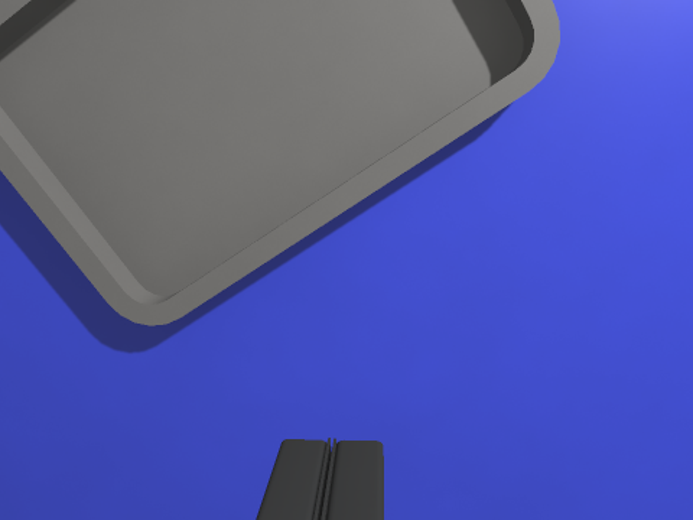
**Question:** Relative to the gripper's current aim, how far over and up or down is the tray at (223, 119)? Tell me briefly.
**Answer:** Shift it 0.046 m left and 0.079 m up.

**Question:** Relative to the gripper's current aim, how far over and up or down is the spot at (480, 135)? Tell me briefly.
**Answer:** Shift it 0.046 m right and 0.074 m up.

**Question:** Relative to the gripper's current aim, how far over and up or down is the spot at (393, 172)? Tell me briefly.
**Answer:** Shift it 0.015 m right and 0.061 m up.

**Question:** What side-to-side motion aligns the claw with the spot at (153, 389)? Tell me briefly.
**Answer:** Something like 0.083 m left.

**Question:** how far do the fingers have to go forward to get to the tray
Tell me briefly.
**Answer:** 0.079 m from the fingertips.

